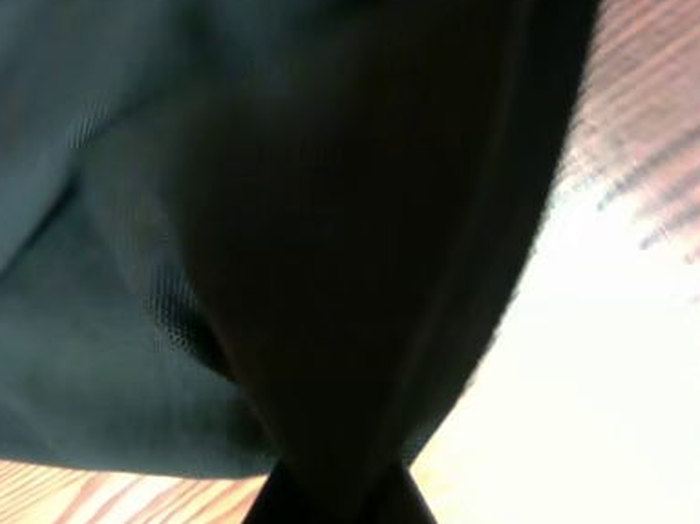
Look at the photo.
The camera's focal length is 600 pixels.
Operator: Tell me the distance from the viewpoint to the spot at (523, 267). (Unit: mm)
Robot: 155 millimeters
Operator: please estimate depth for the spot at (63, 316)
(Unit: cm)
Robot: 18.4 centimeters
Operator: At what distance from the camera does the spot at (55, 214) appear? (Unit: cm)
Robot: 16.6 centimeters
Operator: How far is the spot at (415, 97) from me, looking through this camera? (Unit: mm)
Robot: 134 millimeters
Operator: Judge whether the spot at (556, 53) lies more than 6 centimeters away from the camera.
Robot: yes
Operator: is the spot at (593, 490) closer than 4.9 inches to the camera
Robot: no
